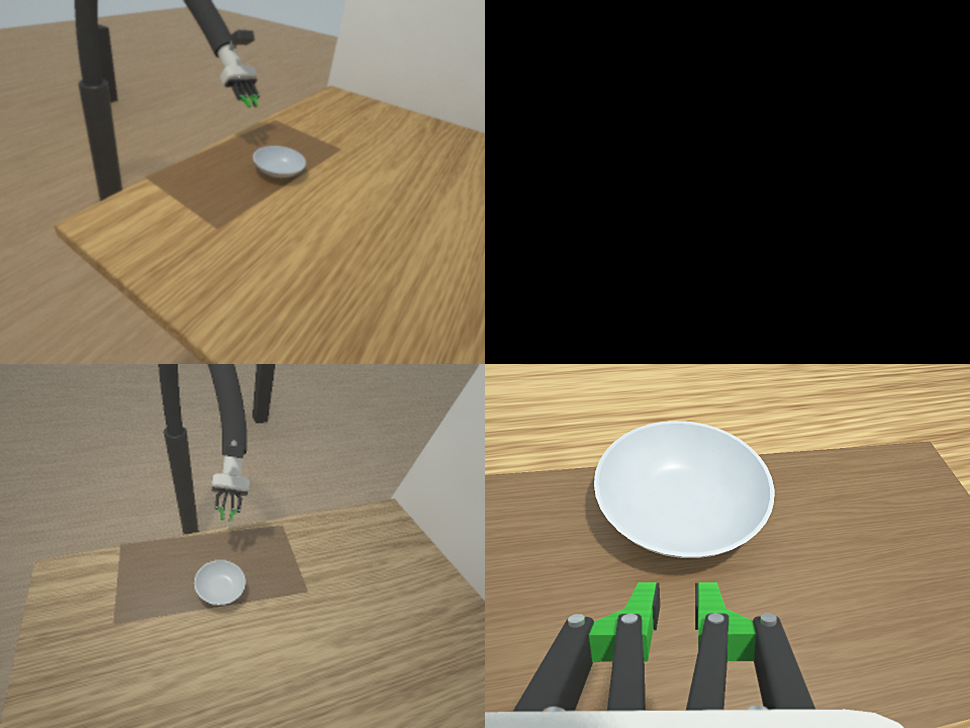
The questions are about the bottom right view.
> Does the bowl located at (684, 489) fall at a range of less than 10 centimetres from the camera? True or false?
False.
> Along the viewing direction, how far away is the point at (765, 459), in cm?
35.1 centimetres.
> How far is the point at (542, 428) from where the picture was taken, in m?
0.329 metres.
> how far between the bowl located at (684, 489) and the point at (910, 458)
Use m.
0.211 metres.
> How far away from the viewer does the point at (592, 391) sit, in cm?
36.4 centimetres.
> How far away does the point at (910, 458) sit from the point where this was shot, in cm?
38.2 centimetres.
